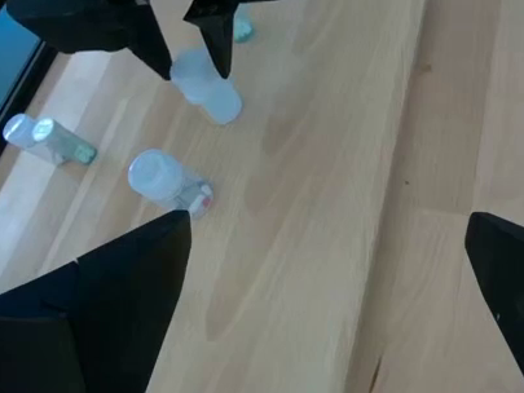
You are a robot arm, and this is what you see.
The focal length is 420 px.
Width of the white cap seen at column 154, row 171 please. Approx. 3.6 centimeters
